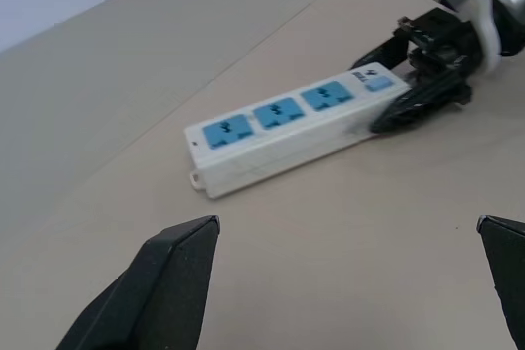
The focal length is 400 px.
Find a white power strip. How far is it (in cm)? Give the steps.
Position in the image: (257, 141)
Endpoints: (195, 164), (404, 91)
Apparent size = sqrt((404 - 195)^2 + (164 - 91)^2) = 221 px
Actual size ≈ 16.7 cm
Depth = focal length * actual size / apparent size = 400 * 16.7 / 221 = 30.2 cm
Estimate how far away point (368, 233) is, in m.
0.265
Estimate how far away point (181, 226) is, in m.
0.091
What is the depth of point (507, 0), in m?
0.289
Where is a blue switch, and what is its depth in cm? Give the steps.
Position in the image: (233, 129)
Endpoints: (206, 139), (248, 124)
Apparent size = sqrt((248 - 206)^2 + (139 - 124)^2) = 45 px
Actual size ≈ 3.4 cm
Depth = focal length * actual size / apparent size = 400 * 3.4 / 45 = 30.2 cm
